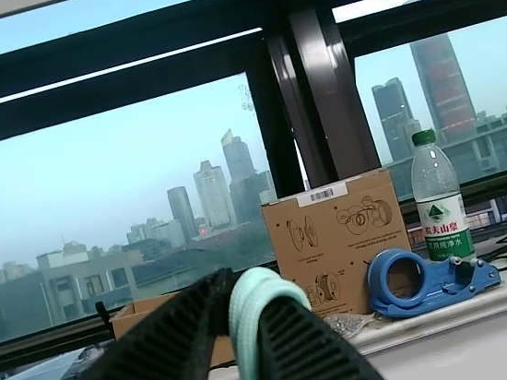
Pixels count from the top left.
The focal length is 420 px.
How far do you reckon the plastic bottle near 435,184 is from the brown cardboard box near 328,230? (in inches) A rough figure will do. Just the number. 5
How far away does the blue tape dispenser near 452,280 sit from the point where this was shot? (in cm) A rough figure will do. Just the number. 40
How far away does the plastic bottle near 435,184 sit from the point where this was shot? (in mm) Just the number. 424
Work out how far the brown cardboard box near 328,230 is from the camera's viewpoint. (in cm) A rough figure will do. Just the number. 42
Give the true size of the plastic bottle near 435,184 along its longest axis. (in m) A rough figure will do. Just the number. 0.13
